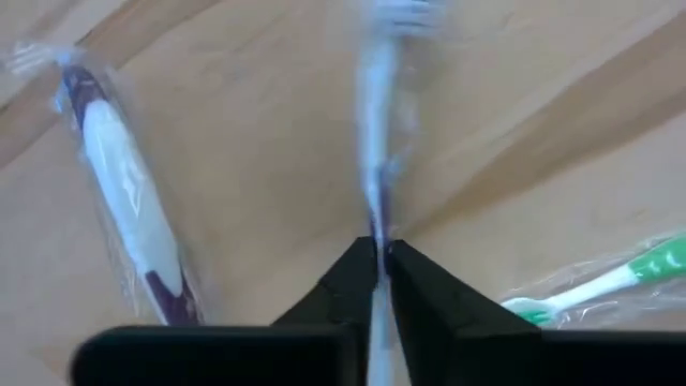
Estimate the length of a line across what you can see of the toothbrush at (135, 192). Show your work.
Actual size ≈ 1.5 cm
Edges: (107, 205), (154, 185)
Size in the image = √((154 − 107)² + (205 − 185)²) = 51 px
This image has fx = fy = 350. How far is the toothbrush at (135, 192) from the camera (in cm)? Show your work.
Depth = focal length × actual size / size in the image = 350 × 1.5 / 51 = 10.3 cm
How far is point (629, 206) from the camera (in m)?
0.125
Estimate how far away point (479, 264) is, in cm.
12.7
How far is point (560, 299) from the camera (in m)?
0.134
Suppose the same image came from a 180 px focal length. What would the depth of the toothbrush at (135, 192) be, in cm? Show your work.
Depth = focal length × actual size / size in the image = 180 × 1.5 / 51 = 5.3 cm
